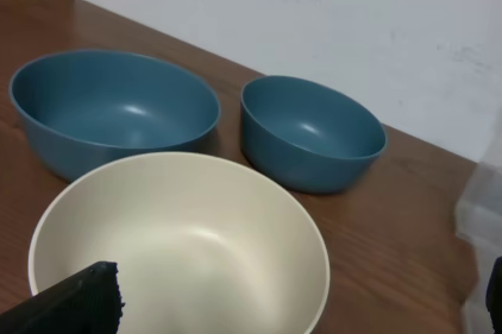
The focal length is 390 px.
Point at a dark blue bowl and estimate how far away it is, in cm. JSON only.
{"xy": [110, 106], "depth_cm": 40.1}
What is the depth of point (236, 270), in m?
0.285
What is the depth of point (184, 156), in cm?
29.1
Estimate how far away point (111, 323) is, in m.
0.092
